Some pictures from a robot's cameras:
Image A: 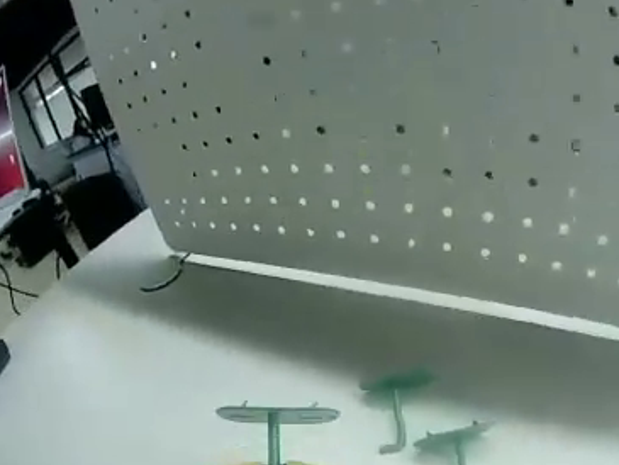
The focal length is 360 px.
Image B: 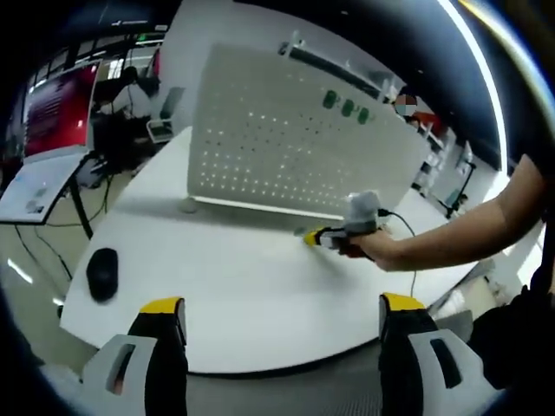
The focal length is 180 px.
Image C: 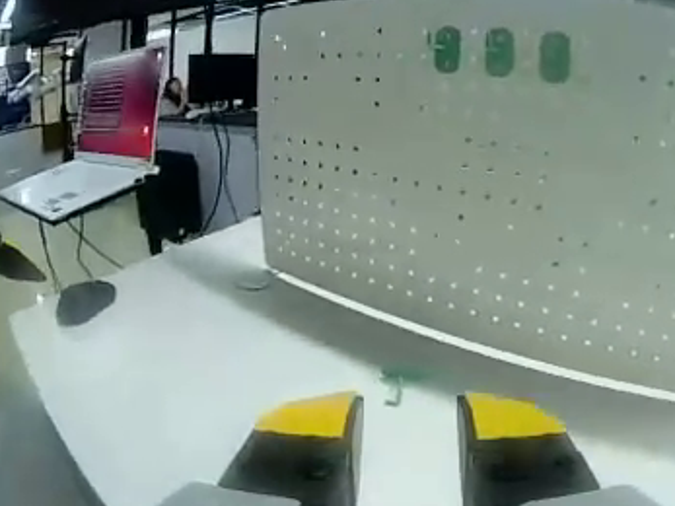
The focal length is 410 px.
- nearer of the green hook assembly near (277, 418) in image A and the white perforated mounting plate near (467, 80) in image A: the green hook assembly
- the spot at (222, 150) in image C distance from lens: 252.2 cm
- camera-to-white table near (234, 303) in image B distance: 25.8 cm
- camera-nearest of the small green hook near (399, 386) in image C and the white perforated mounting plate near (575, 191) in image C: the white perforated mounting plate
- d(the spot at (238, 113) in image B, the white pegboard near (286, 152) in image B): 14.1 cm
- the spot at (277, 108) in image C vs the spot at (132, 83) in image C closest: the spot at (277, 108) in image C
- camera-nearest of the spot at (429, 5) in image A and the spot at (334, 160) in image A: the spot at (429, 5) in image A
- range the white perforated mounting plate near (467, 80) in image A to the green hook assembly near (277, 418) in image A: 18.7 cm
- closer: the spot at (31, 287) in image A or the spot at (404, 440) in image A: the spot at (404, 440) in image A
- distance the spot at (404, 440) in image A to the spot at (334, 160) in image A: 17.5 cm
